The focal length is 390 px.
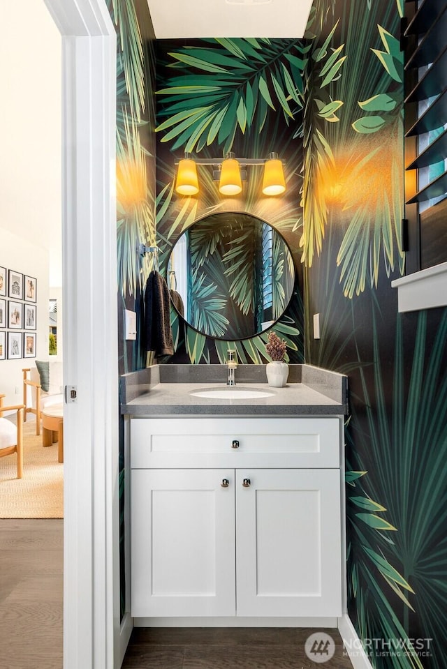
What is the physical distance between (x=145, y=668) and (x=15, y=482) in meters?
2.19

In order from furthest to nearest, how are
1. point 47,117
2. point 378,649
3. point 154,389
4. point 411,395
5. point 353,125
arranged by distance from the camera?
point 47,117 > point 154,389 > point 353,125 > point 378,649 > point 411,395

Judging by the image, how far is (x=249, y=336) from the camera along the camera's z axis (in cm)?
211

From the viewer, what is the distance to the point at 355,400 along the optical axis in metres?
1.31

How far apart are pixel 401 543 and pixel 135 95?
6.10 feet

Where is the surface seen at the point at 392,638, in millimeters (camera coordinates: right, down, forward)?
(443, 799, 1020)

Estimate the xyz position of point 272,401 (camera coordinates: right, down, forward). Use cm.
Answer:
(19, 26, 148)

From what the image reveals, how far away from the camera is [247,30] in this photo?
205 centimetres

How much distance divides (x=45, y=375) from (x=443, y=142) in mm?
4773

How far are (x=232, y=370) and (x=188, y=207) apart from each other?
3.03ft

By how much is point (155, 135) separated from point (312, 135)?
2.74 feet

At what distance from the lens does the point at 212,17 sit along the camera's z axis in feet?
6.44

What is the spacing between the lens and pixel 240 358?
2.10 metres

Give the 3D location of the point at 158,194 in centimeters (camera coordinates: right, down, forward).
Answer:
(-36, -77, 213)

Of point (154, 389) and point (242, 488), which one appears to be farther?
point (154, 389)

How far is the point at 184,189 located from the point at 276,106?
0.69m

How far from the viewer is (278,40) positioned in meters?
2.11

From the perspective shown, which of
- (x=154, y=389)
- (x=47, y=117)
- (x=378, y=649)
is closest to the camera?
(x=378, y=649)

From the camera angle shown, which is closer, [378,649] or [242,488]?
[378,649]

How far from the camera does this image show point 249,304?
2.12 m

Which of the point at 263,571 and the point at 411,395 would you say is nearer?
the point at 411,395

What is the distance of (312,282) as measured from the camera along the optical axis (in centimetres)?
191

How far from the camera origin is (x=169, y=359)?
6.84 feet
